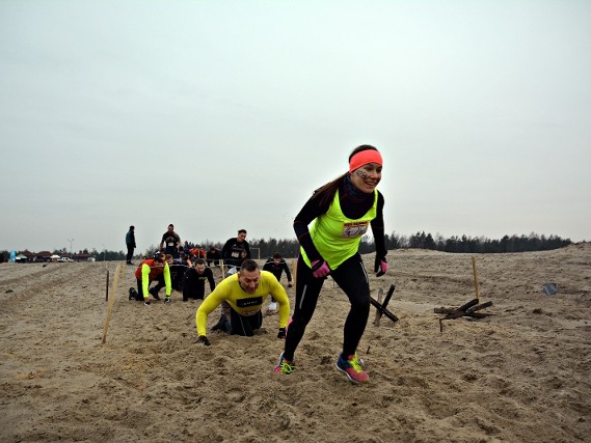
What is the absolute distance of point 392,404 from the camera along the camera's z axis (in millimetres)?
4005

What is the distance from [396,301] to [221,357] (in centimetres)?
935

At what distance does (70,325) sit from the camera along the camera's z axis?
8.98 m

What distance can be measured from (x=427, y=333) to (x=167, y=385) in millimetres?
4524

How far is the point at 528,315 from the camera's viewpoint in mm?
9813

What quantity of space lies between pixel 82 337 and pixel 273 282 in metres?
3.51

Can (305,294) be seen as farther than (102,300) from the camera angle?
No

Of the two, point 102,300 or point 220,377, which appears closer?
point 220,377

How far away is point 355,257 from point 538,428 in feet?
6.95

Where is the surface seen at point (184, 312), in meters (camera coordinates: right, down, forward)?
(-2.53, 2.08, 10.39)

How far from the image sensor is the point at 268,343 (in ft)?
21.7

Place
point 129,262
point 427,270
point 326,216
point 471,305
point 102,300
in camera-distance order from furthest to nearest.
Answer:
point 129,262
point 427,270
point 102,300
point 471,305
point 326,216

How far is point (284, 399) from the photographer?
13.8ft

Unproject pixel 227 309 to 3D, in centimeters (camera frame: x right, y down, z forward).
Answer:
(-110, 144, 745)

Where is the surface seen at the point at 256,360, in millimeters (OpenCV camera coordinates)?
(-486, 1713, 5623)

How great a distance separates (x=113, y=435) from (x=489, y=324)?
7423 millimetres

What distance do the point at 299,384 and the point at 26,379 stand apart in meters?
2.99

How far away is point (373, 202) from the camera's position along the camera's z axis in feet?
15.0

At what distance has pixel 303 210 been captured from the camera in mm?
4548

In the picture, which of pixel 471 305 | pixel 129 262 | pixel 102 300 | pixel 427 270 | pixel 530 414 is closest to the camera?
pixel 530 414

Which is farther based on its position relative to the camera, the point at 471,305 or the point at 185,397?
the point at 471,305

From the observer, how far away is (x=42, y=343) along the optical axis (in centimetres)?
698

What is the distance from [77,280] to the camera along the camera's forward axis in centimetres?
2018
